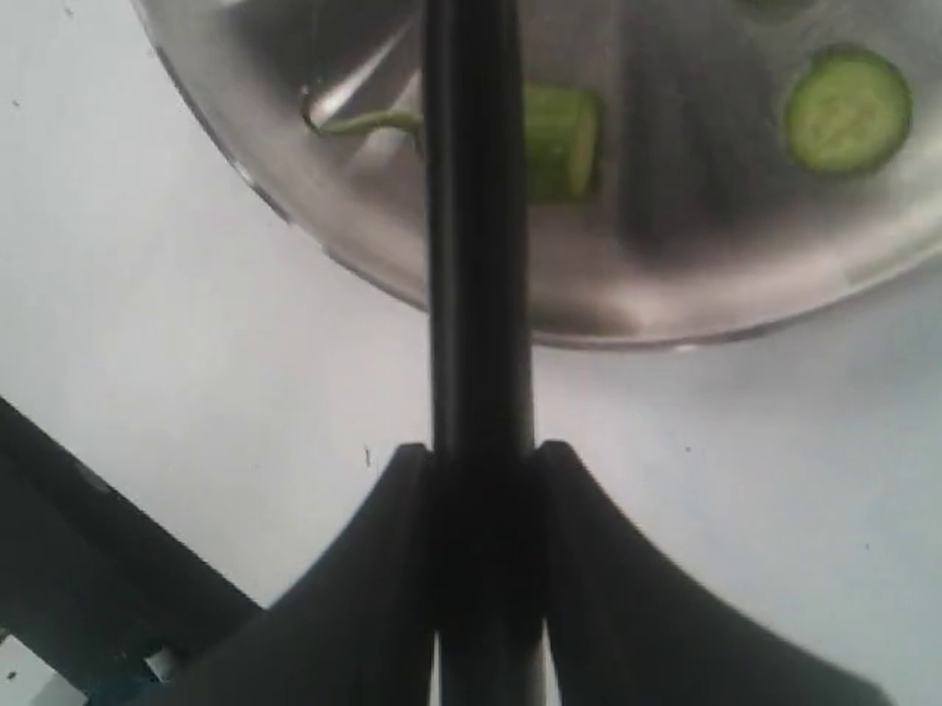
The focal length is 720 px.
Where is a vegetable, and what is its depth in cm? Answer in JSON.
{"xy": [848, 111], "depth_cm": 17.2}
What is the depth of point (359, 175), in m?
0.218
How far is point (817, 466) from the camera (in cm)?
20.4
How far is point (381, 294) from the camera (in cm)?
23.2
